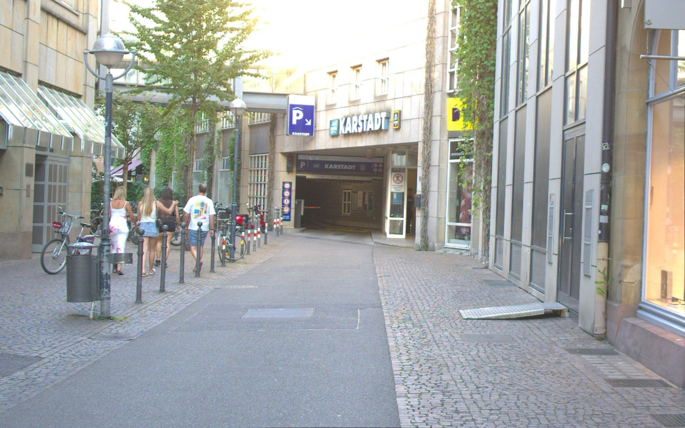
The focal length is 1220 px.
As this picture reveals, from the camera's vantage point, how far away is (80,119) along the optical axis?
87.0ft

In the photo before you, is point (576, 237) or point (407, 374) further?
point (576, 237)

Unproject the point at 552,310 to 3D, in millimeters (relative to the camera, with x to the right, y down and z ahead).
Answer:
(2630, 1241, 15174)

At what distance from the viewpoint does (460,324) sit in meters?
14.6

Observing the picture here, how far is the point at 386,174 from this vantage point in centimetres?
5057

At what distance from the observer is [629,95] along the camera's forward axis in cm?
1309

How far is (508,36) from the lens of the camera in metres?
26.6

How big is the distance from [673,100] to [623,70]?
4.17 ft

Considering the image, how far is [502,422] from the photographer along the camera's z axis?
8326 mm

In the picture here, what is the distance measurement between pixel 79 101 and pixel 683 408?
24.2 meters

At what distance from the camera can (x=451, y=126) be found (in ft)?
117

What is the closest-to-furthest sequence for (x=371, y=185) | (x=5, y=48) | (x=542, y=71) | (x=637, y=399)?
(x=637, y=399), (x=542, y=71), (x=5, y=48), (x=371, y=185)

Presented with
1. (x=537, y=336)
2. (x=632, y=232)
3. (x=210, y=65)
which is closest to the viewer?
(x=632, y=232)

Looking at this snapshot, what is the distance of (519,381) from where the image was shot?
1007cm

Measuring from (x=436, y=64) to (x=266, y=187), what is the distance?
63.8 ft

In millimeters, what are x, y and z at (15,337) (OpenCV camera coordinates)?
(-3443, 1344, 12963)

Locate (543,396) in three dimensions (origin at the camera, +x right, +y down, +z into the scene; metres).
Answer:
(1.57, 1.43, 9.44)

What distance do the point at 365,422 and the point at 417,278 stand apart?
47.1ft

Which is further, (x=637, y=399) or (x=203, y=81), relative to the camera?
(x=203, y=81)

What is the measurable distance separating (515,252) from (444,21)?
47.9ft

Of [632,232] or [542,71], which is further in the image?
[542,71]

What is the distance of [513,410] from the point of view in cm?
870

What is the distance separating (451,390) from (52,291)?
33.3 ft
